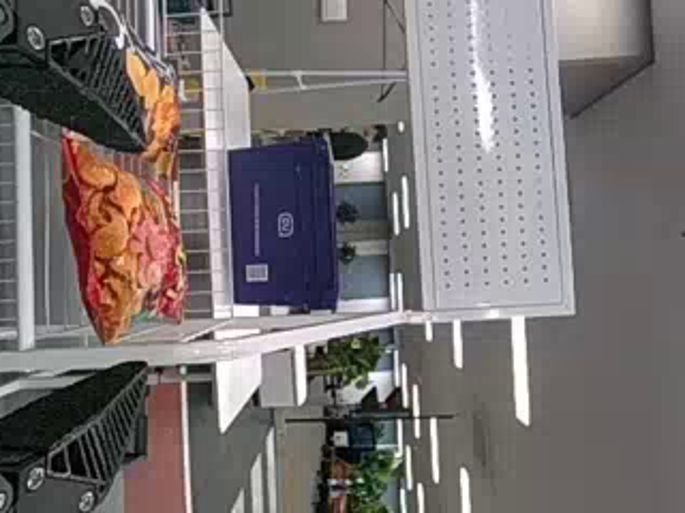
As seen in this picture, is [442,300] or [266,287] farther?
[266,287]

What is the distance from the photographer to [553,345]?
360.9 centimetres

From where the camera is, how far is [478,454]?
561.7cm

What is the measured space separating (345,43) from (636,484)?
2874 millimetres

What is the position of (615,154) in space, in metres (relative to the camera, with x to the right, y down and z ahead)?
(1.524, -0.571, 2.642)

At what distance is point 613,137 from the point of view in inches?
104.20

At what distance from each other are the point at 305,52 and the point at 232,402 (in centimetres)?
173.2

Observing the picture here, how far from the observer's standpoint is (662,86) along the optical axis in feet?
7.327

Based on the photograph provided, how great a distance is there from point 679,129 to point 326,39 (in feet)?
5.556

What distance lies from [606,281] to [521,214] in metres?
2.564

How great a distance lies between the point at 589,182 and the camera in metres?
2.937

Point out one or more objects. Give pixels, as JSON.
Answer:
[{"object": "red snack bag", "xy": [116, 229]}]

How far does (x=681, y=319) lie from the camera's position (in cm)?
219.6

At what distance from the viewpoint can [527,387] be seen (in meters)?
4.144

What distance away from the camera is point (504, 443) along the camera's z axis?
4857 millimetres

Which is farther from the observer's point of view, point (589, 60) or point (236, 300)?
point (589, 60)

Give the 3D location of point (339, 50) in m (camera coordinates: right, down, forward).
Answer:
(-0.021, -1.037, 2.321)

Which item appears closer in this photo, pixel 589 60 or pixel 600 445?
pixel 589 60
